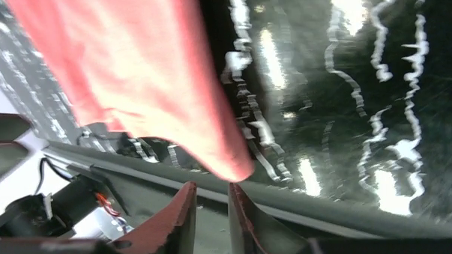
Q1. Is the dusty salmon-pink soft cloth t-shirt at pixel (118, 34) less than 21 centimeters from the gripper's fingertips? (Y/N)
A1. Y

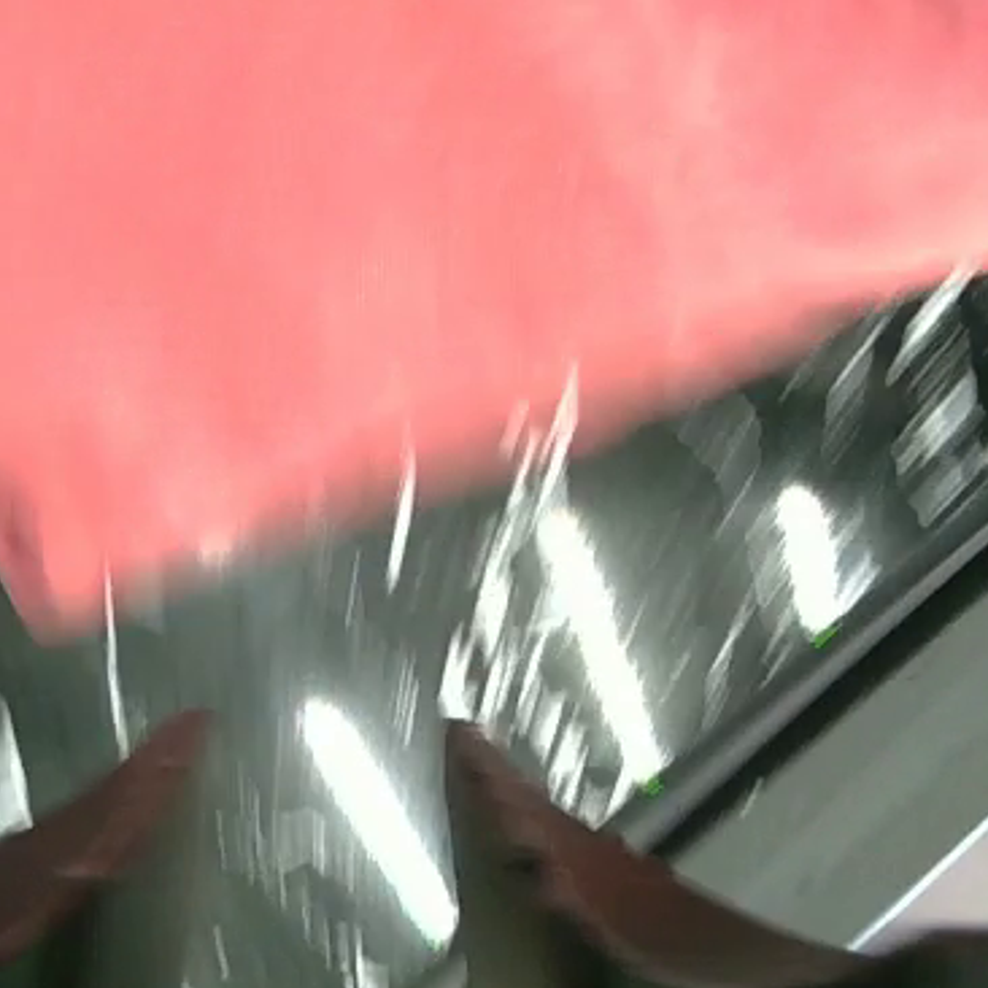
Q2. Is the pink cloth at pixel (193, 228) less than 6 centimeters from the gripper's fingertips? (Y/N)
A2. N

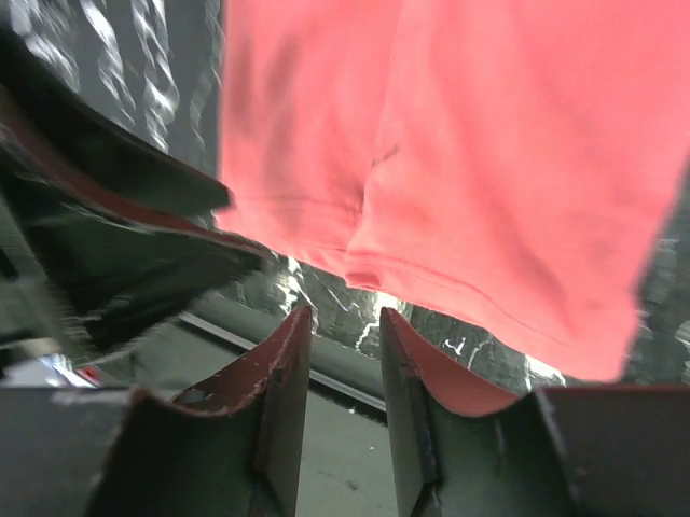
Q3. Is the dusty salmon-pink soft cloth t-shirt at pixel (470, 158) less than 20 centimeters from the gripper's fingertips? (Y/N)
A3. Y

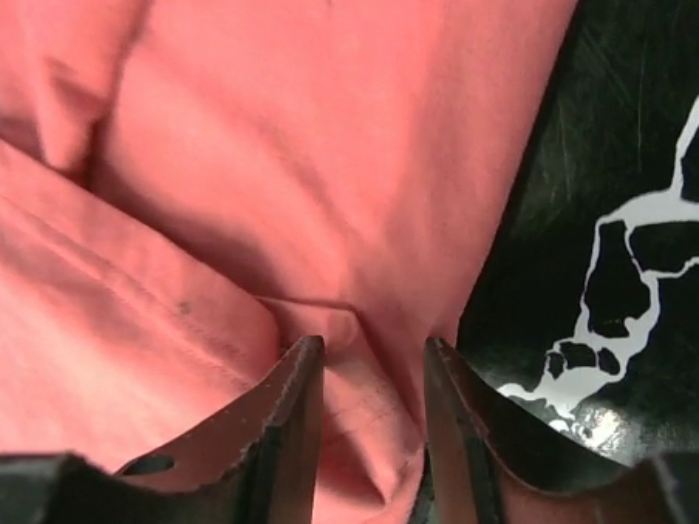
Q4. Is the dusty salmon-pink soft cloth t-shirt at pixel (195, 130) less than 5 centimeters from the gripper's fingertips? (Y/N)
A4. N

